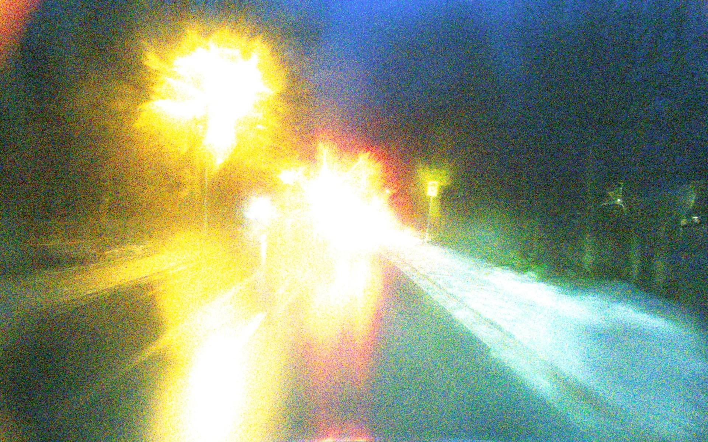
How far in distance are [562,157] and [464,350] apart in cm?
2462

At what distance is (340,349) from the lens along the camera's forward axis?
22.8 ft

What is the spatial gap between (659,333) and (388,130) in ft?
133

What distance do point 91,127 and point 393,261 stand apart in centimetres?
1099

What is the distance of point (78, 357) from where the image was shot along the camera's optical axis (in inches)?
250

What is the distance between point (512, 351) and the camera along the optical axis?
6.77 m

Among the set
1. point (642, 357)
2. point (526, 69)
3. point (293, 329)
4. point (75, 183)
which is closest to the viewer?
point (642, 357)

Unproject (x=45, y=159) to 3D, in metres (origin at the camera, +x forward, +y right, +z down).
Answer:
(18.90, -9.96, -1.76)

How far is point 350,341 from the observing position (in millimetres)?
7322

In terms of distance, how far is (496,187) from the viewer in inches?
1603

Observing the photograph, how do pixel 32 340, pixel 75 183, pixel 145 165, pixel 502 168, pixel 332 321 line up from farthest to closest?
pixel 502 168
pixel 145 165
pixel 75 183
pixel 332 321
pixel 32 340

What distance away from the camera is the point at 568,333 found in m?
7.56

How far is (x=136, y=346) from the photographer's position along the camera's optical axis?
688 cm

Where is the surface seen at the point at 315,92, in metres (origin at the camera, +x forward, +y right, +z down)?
(36.26, -2.67, -7.28)

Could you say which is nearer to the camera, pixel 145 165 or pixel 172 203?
pixel 145 165

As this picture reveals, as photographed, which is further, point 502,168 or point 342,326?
point 502,168

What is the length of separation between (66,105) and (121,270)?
7.52 metres

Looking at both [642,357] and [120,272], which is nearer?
[642,357]

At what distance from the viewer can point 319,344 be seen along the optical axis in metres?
7.30

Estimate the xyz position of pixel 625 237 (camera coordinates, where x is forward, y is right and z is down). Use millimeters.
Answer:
(12681, 5656, 407)

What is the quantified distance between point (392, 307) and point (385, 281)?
413 centimetres

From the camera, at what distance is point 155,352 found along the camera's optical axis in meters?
6.60

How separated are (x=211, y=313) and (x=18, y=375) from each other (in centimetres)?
379
